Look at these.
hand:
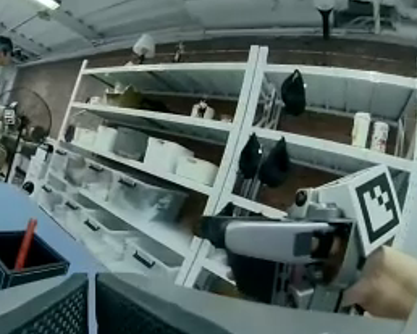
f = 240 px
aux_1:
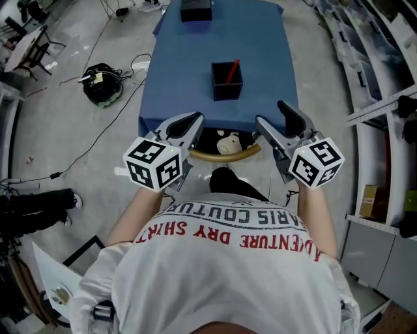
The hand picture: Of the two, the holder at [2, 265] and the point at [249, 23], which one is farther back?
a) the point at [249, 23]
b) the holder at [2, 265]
a)
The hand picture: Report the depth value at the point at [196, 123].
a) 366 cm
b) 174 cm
b)
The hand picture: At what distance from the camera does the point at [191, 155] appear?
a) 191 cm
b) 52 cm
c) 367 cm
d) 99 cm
a)
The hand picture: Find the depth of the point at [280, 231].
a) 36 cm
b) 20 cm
b)
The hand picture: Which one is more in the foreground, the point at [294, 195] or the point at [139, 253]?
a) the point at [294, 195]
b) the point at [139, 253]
b)
